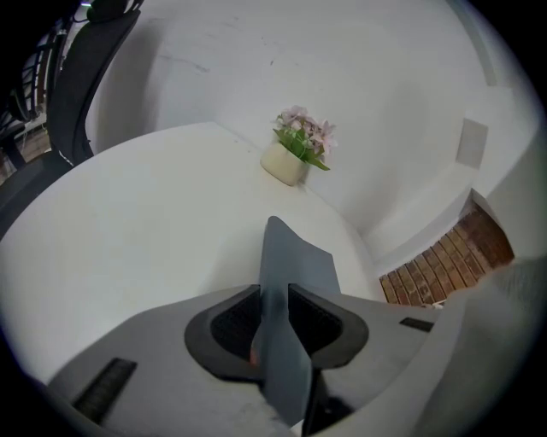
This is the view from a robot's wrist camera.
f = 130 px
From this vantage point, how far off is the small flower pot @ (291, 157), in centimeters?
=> 31.0cm
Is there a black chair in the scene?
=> Yes, a black chair is visible beside the table.
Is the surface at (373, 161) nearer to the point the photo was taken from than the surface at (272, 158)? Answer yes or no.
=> No
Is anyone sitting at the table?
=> No, nobody is.
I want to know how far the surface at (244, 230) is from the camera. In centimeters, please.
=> 16.0cm
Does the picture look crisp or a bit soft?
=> A bit soft, with dark corners.
